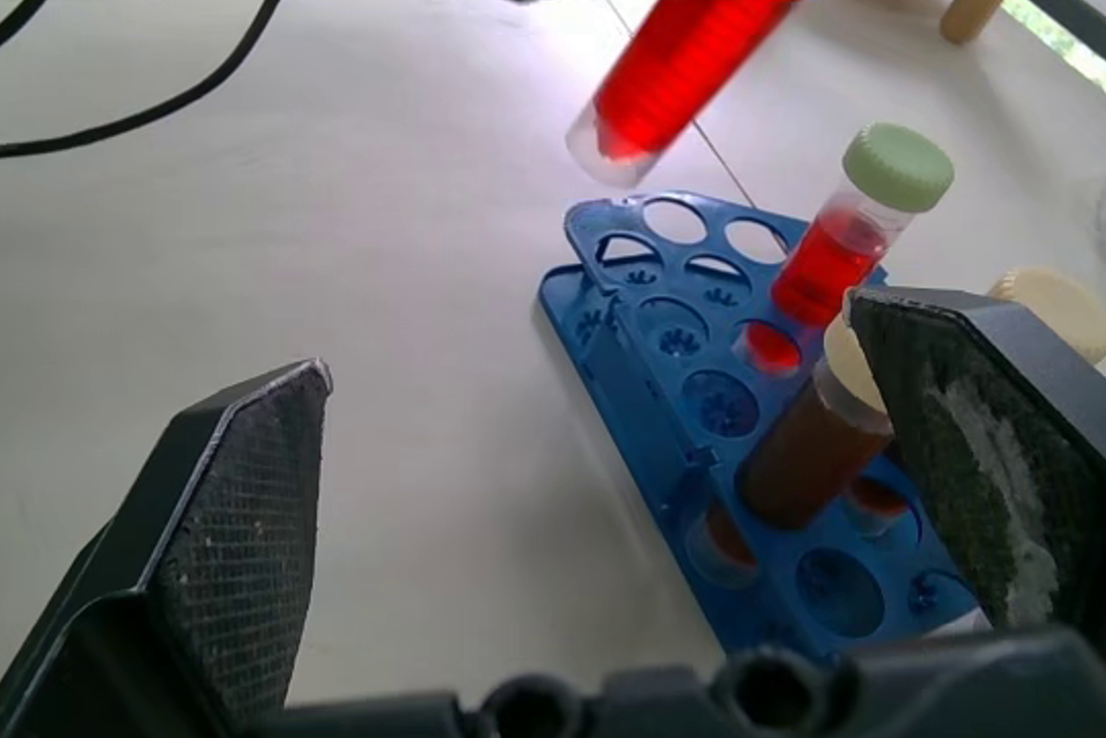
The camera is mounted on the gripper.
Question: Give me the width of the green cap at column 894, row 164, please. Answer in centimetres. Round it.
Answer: Looks like 3 centimetres.

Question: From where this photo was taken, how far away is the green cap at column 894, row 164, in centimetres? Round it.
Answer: It's 25 centimetres away.

